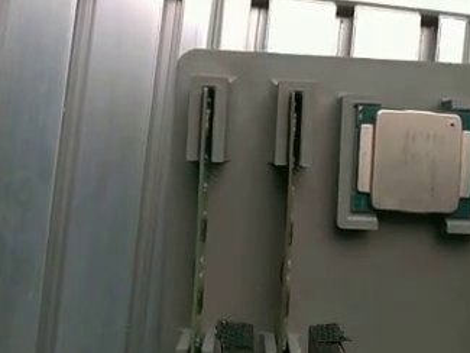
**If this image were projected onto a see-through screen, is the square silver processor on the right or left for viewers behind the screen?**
left

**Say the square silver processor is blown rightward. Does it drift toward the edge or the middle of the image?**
the edge

